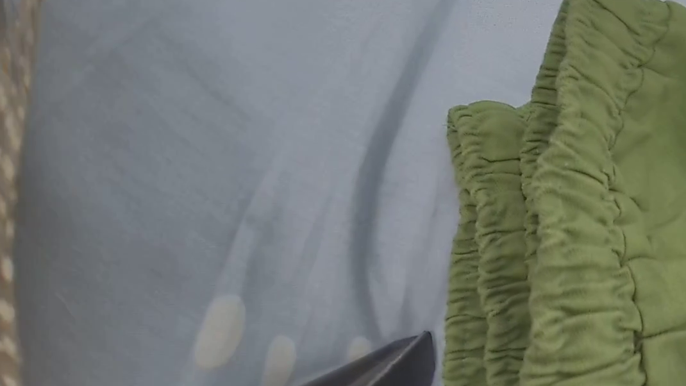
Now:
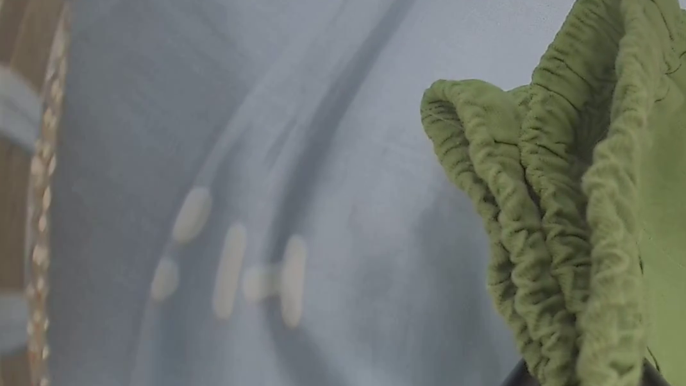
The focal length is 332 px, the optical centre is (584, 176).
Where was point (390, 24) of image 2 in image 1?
[411, 58]
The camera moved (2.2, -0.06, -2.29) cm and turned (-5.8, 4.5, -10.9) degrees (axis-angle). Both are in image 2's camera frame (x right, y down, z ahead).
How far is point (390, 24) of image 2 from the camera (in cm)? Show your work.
Same point in image 1: (411, 58)
Lens distortion: too large to triangulate
Depth by eye ≈ 12.3 cm
